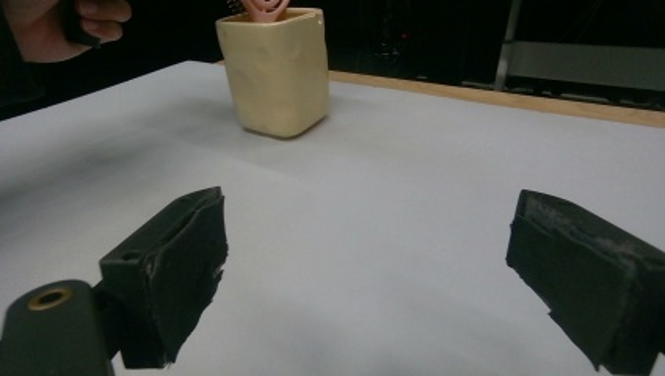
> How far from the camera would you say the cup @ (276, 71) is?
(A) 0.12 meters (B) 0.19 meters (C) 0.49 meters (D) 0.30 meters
(D)
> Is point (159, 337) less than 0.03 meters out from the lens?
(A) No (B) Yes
(A)
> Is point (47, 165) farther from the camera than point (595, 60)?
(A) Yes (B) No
(B)
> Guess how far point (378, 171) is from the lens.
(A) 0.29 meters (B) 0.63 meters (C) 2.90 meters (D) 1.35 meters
(A)
